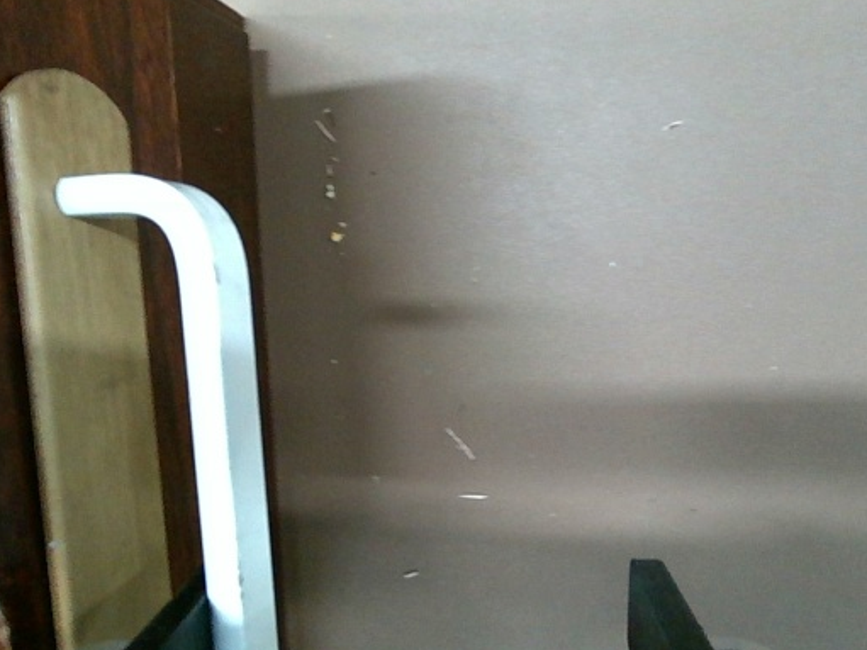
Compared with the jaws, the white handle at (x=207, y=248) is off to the left.
